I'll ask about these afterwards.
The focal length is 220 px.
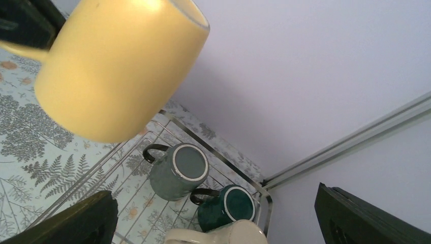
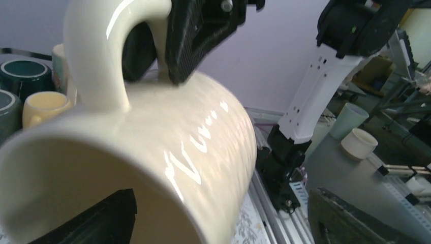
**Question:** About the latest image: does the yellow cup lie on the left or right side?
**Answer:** Left

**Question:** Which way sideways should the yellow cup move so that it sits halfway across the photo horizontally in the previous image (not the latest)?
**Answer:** Right

